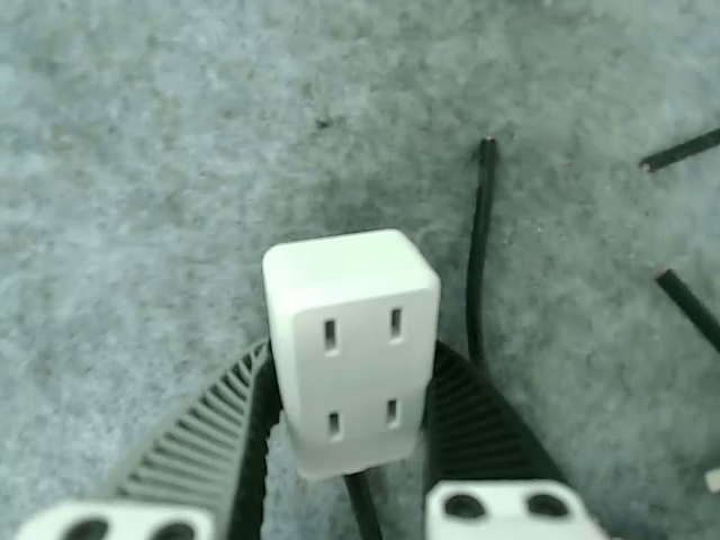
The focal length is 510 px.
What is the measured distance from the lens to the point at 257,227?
0.406 feet

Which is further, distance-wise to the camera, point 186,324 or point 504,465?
point 186,324

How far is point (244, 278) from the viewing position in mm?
125

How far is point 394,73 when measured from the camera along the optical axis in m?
0.122

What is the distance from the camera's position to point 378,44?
0.120 meters

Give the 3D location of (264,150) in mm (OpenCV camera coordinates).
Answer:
(-22, -29, 121)

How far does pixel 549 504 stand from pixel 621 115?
0.325ft

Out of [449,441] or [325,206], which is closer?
[449,441]

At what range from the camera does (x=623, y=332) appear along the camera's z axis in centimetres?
13.9

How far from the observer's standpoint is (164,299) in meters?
0.124

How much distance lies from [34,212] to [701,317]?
6.83 inches

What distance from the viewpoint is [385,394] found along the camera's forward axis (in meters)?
0.103

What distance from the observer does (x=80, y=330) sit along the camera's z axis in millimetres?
123

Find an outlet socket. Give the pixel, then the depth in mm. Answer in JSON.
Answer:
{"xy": [351, 326], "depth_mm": 92}

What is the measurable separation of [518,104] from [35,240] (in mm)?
120

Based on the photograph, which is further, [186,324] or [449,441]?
[186,324]

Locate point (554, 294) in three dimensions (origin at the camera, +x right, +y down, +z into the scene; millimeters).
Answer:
(52, 6, 135)

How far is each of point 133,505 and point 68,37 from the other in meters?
0.100
